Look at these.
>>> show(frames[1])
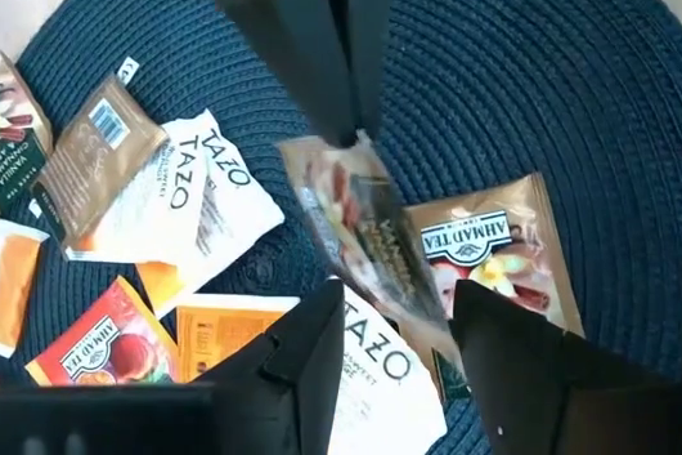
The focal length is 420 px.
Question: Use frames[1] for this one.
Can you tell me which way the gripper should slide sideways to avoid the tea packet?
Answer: right

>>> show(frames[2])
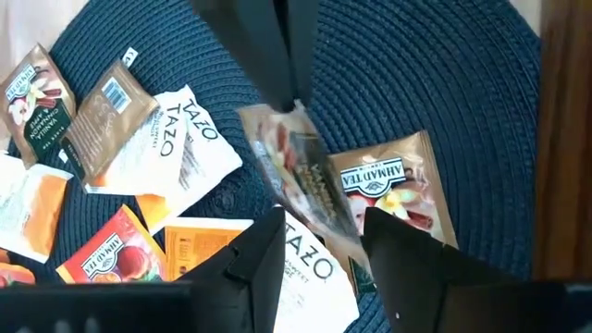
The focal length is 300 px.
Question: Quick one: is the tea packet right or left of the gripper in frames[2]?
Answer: left

